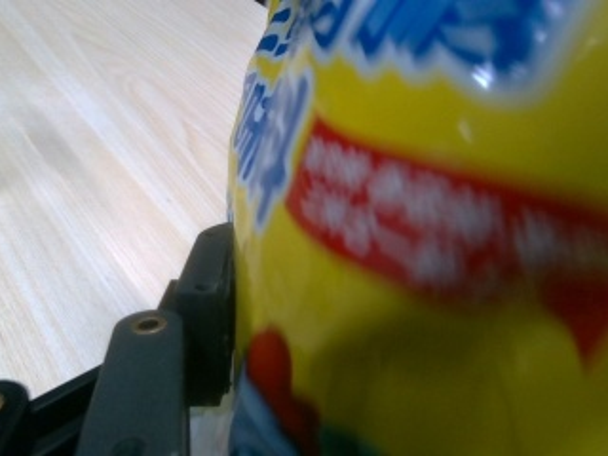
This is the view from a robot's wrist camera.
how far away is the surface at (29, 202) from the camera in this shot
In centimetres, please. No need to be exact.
20 centimetres.
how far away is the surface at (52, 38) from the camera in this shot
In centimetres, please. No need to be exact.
34 centimetres.
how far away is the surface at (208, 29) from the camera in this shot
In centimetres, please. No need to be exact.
48 centimetres.
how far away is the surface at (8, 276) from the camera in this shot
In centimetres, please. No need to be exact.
17 centimetres.
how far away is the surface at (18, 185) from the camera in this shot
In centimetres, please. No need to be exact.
21 centimetres.
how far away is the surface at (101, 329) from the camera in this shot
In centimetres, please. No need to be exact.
17 centimetres.
